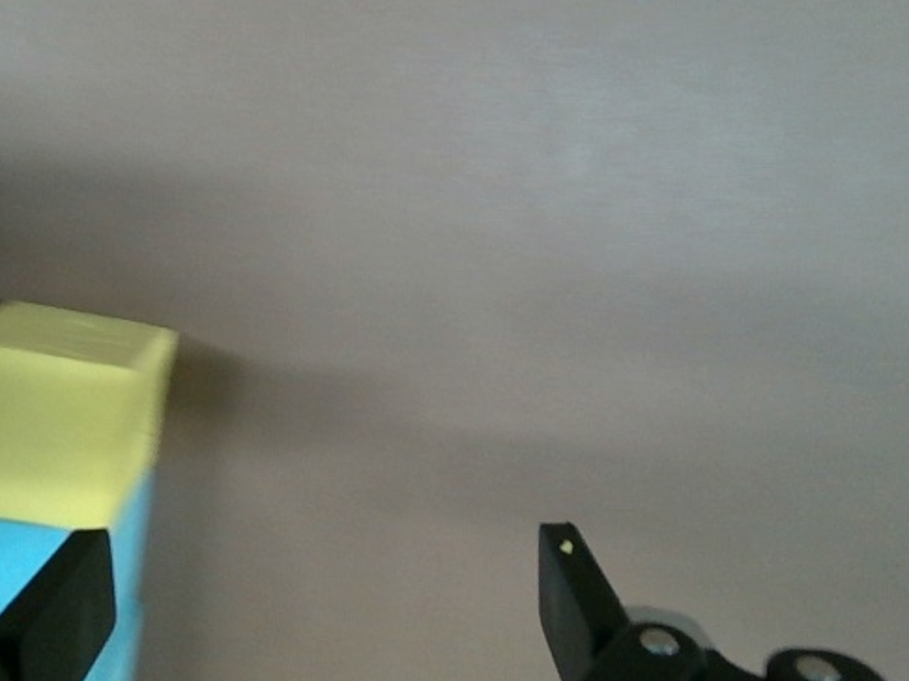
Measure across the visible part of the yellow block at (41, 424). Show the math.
Physical span ≈ 7.8 cm
Endpoints: (27, 520), (58, 309)
Apparent span = √((58 - 27)² + (520 - 309)²) = 213 px
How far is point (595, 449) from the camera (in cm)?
31.2
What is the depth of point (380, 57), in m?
0.28
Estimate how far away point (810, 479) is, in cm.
32.1
